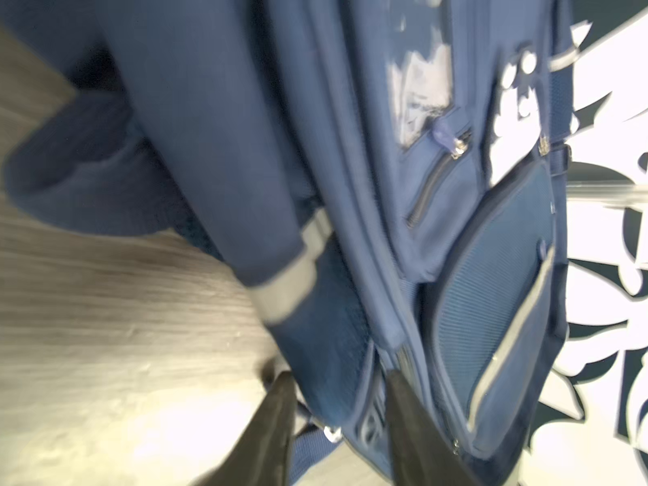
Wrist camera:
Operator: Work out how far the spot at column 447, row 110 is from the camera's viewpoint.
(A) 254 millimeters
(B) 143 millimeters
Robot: B
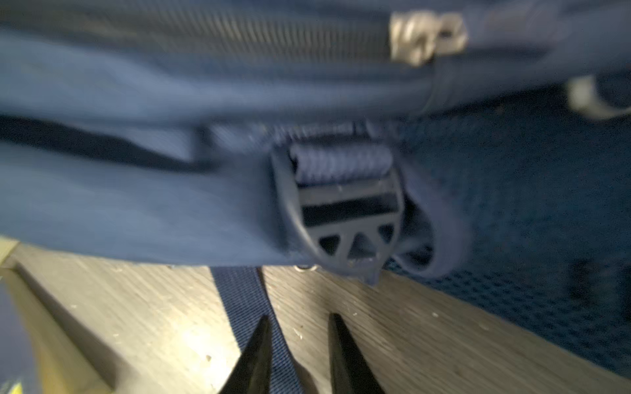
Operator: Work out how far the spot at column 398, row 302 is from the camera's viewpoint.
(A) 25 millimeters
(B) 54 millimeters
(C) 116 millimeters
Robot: C
